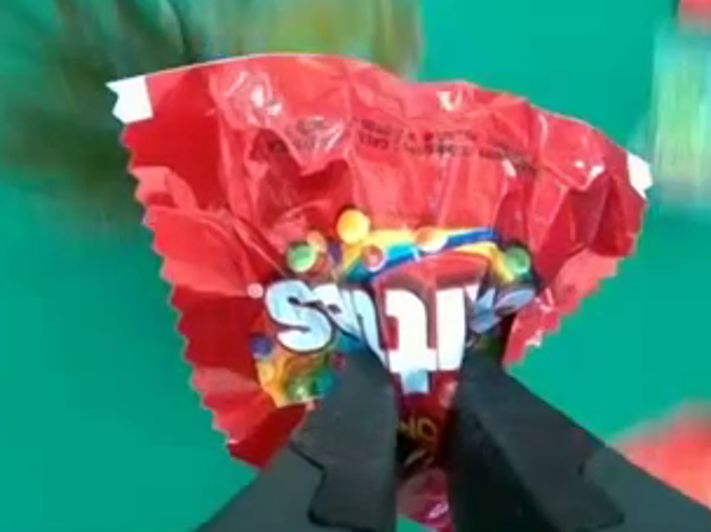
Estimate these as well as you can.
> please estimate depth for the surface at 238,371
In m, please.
Roughly 0.106 metres
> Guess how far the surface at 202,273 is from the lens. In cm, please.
Roughly 10.8 centimetres
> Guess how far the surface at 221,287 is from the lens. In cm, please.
Roughly 10.7 centimetres
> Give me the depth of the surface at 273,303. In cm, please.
Roughly 10.5 centimetres
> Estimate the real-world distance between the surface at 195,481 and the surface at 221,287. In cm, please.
Roughly 16.2 centimetres
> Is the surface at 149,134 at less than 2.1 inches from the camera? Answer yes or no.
No
